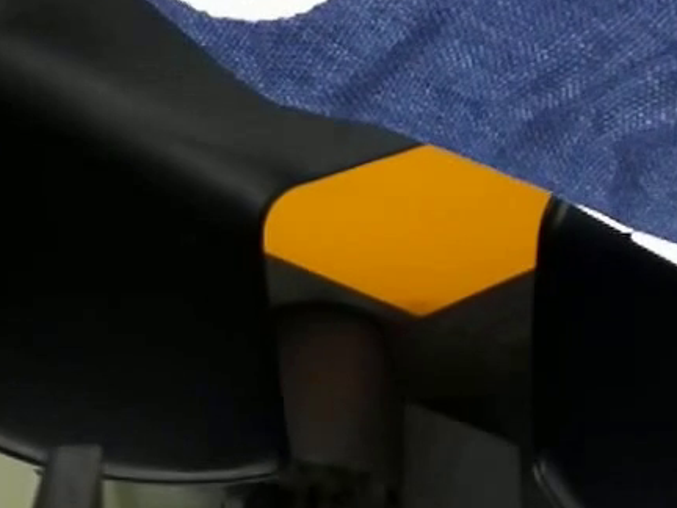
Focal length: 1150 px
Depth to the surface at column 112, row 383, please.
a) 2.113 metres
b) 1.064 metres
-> b
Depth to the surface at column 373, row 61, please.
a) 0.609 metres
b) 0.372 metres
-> a
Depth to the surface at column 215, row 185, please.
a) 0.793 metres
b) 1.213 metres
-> b
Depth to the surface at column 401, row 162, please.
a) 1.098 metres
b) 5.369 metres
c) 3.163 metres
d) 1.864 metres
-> d
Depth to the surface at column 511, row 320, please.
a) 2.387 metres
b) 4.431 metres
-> a
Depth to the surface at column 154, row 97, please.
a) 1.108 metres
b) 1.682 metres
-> a
